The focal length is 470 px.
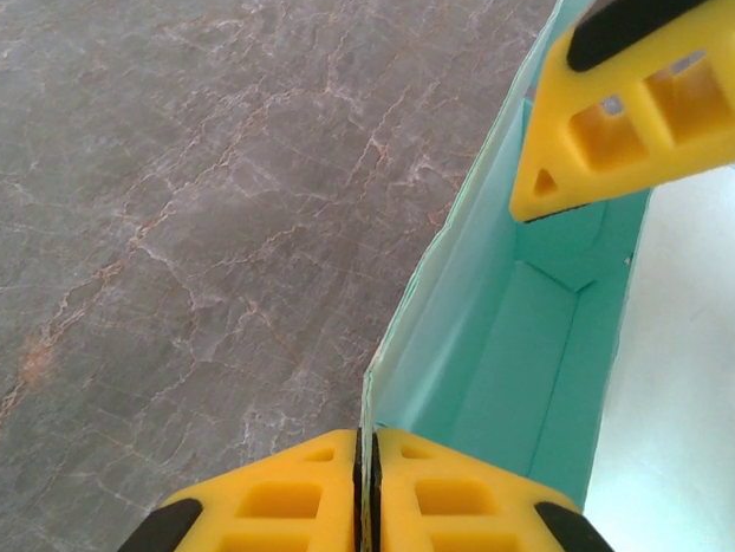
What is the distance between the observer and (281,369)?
0.200 m

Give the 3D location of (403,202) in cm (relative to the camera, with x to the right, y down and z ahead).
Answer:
(2.0, -4.0, 25.7)

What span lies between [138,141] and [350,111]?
0.390 ft

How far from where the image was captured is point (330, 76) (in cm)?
28.7

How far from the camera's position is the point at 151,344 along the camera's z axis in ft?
0.623

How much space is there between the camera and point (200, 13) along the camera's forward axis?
282 mm

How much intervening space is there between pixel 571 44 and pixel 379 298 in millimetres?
170

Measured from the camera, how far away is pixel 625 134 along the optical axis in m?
0.072

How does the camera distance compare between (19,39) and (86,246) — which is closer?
(86,246)

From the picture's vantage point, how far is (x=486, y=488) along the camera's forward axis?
0.219ft

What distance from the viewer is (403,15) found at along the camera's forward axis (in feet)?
1.096

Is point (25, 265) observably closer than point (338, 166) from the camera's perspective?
Yes

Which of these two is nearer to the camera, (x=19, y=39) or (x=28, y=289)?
(x=28, y=289)

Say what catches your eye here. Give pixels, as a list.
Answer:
- box [521,348]

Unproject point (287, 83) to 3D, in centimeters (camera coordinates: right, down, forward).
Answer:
(-4.7, -11.4, 27.5)

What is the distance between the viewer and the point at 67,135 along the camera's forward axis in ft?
0.728

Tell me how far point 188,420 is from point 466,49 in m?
0.305

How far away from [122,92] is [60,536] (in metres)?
0.206
